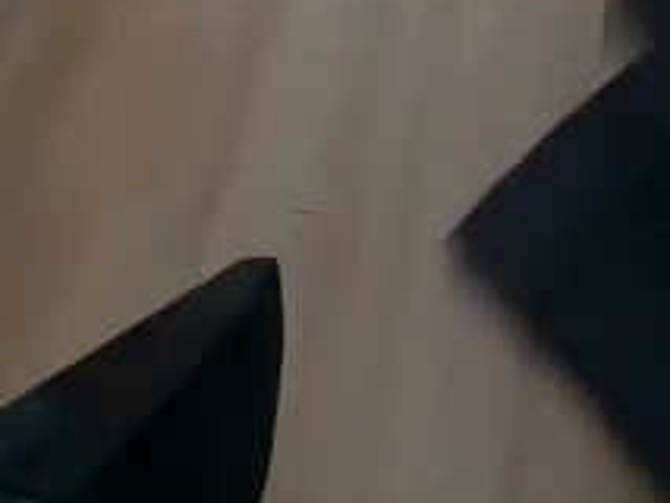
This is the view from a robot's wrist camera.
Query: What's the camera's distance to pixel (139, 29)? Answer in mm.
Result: 340
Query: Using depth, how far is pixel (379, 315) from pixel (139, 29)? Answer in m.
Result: 0.135
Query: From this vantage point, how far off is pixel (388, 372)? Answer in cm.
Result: 26.7
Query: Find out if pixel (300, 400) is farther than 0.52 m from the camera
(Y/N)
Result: N.
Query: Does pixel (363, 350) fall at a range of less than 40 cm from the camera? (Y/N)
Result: Y.
